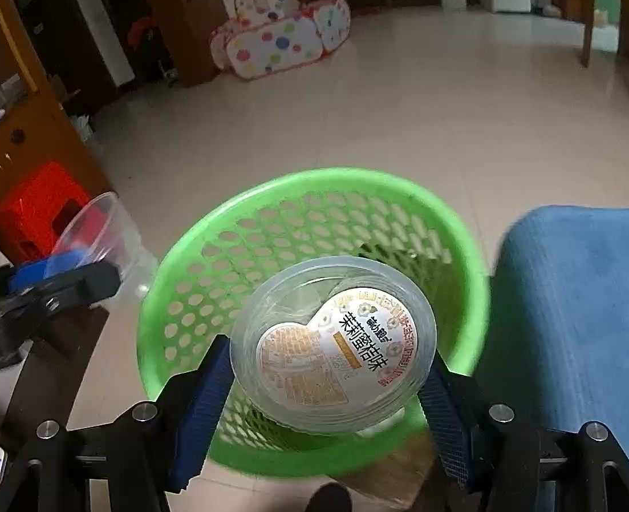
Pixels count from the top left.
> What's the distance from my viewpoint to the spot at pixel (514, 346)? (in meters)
The range from the camera to the spot at pixel (514, 346) is 0.177 m.
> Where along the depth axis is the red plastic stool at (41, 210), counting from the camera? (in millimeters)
In this image, the depth of the red plastic stool at (41, 210) is roughly 1005 mm.
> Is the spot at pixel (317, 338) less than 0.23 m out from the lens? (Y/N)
Y.
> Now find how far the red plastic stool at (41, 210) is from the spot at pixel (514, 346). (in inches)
The actual distance between the spot at pixel (514, 346) and the red plastic stool at (41, 210) is close to 55.6 in.
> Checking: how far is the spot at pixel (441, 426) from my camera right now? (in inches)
The range from the camera to the spot at pixel (441, 426) is 3.4 in.
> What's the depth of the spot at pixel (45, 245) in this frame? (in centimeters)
The spot at pixel (45, 245) has a depth from the camera of 101.7 cm.
